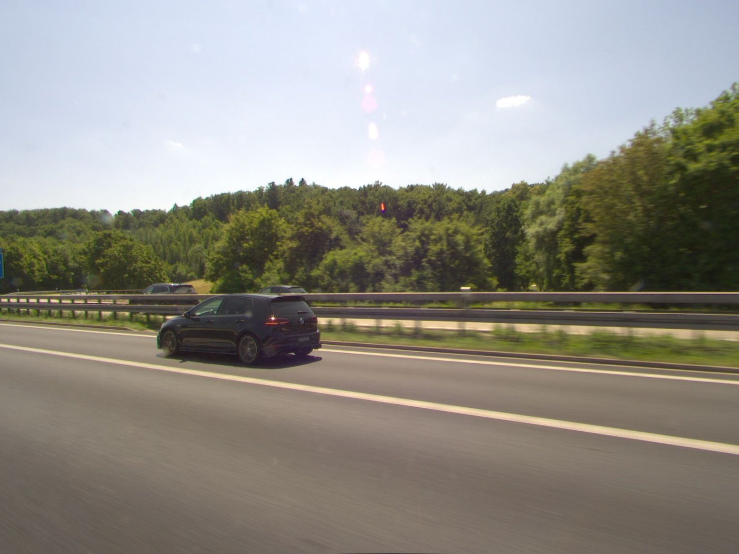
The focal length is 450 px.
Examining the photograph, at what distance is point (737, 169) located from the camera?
66.2 ft

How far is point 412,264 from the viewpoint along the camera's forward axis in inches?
1334

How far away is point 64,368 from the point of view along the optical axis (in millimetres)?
9131

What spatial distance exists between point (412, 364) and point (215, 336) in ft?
13.8

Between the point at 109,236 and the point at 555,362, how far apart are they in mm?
69980

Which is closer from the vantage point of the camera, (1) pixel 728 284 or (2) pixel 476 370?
(2) pixel 476 370

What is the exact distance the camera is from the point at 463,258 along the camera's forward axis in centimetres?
3261

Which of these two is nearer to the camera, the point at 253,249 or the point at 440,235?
the point at 440,235

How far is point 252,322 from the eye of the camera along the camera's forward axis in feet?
30.8

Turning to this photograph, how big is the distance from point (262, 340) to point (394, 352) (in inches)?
137

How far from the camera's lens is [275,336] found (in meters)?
8.84

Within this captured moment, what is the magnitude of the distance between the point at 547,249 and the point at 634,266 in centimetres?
2361

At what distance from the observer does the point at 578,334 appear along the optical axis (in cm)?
1236

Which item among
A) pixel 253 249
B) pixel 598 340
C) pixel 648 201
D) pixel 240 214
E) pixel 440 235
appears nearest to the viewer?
pixel 598 340

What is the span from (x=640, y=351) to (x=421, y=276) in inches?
887

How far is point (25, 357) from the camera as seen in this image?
10821mm

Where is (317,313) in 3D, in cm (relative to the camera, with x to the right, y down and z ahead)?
(-103, 69, 907)

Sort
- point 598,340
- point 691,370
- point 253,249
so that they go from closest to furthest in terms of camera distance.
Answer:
point 691,370 → point 598,340 → point 253,249

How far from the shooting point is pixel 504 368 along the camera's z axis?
28.6 feet

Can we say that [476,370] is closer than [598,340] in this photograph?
Yes

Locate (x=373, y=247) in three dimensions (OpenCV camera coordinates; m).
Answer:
(0.34, -2.24, 36.13)

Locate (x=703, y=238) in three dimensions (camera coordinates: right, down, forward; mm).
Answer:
(17118, -1892, 22589)

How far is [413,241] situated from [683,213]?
16.7m
